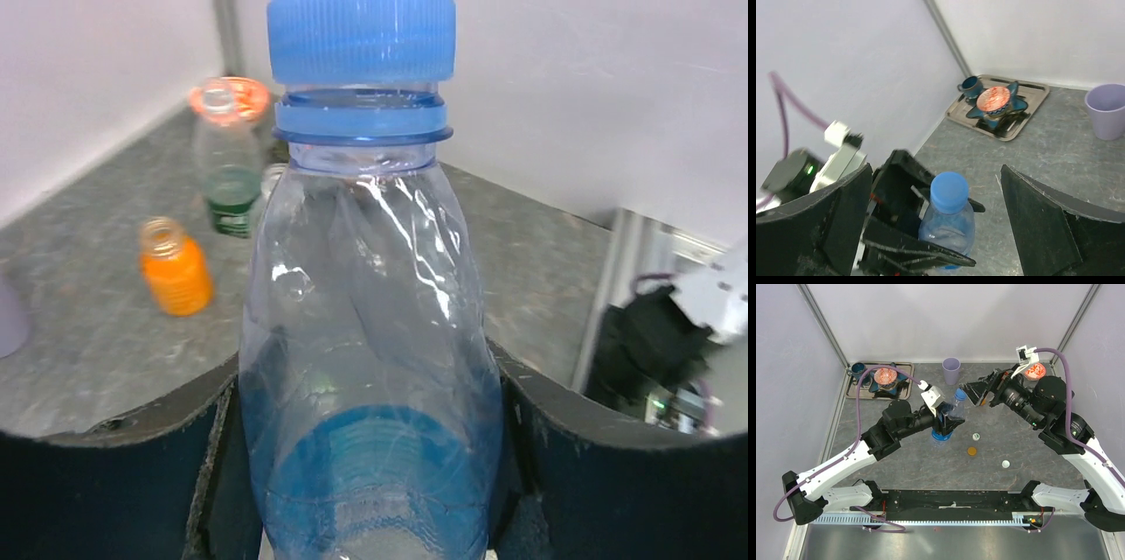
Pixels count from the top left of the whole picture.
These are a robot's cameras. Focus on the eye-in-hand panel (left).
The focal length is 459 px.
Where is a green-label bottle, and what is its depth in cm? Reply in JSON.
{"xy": [232, 159], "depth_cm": 45.2}
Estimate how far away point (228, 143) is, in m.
0.439
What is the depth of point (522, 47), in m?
0.610
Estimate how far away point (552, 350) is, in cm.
54.7
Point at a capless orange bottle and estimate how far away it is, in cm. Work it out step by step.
Position in the image: (175, 271)
Endpoints: (143, 275), (205, 257)
Span in pixels = √((205 - 143)² + (275 - 257)²) = 65 px
Real span ≈ 6.4 cm
Depth = focal length · real span / span in pixels = 459 · 6.4 / 65 = 45.2 cm
